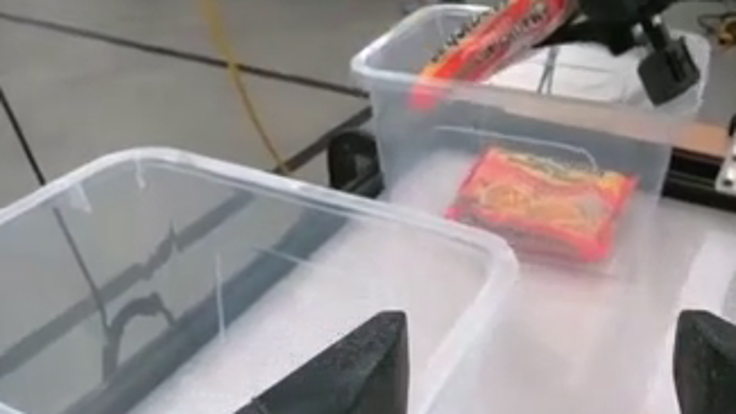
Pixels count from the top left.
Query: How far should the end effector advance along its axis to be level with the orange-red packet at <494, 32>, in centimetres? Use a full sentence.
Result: The forward offset of the orange-red packet at <494, 32> from the gripper's fingertips along the approach axis is 42.6 cm.
